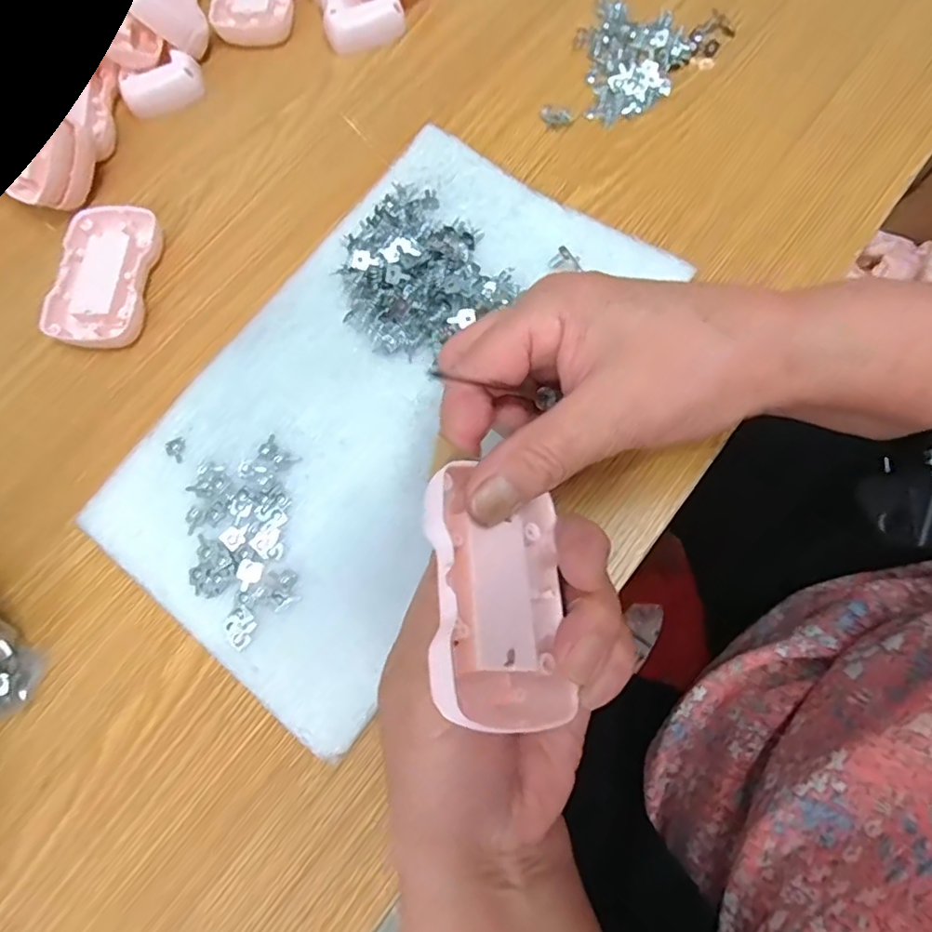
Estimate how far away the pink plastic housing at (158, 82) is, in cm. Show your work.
Edge pixels: (125, 104), (200, 67)
Real size ≈ 5.6 cm
Size in pixels = √((200 - 125)² + (104 - 67)²) = 84 px
Focal length ≈ 580 px
Depth = focal length · real size / size in pixels = 580 · 5.6 / 84 = 38.7 cm
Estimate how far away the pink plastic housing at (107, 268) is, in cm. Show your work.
Edge pixels: (121, 205), (86, 348)
Real size ≈ 8.8 cm
Size in pixels = √((121 - 86)² + (348 - 205)²) = 147 px
Depth = focal length · real size / size in pixels = 580 · 8.8 / 147 = 34.7 cm
